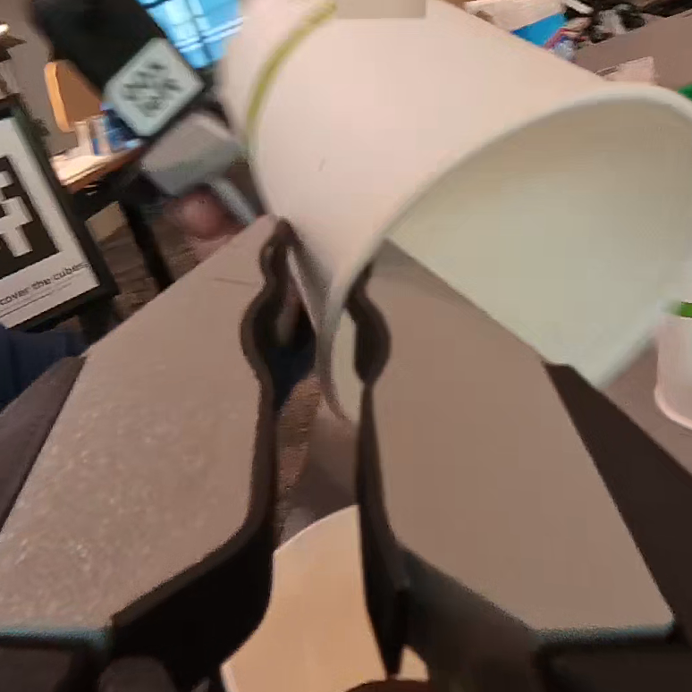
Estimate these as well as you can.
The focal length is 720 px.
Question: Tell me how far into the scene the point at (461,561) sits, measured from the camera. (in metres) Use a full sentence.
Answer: By my estimate, the point at (461,561) is 0.072 m from the camera.

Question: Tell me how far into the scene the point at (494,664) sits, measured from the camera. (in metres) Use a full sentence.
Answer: In camera coordinates, the point at (494,664) has a depth of 0.069 m.

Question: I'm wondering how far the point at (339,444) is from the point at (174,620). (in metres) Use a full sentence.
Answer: The distance separating the point at (174,620) and the point at (339,444) is roughly 0.458 m.

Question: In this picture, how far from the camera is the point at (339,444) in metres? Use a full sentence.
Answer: Looking through the camera, the point at (339,444) is about 0.525 m away.

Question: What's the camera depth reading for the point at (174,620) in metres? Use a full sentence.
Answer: In camera coordinates, the point at (174,620) has a depth of 0.069 m.

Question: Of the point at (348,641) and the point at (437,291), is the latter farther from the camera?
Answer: no

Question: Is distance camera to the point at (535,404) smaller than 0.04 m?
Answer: no

